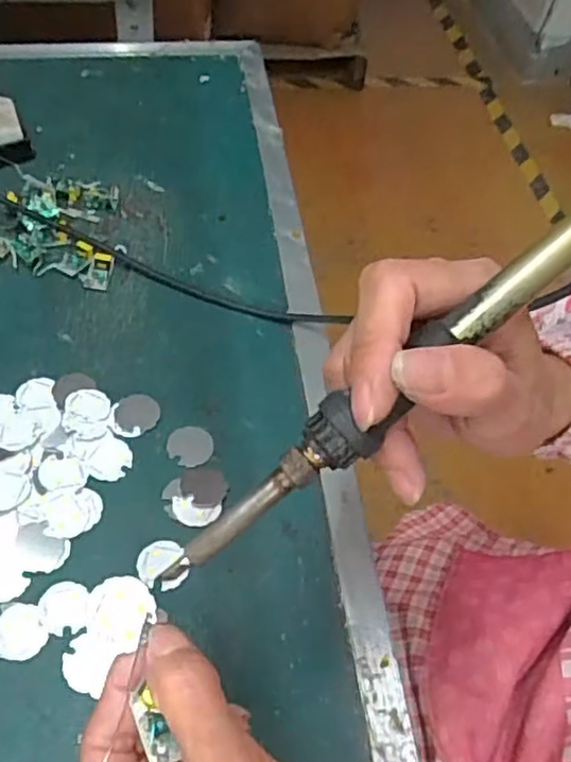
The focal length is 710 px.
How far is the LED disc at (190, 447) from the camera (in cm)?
38.2
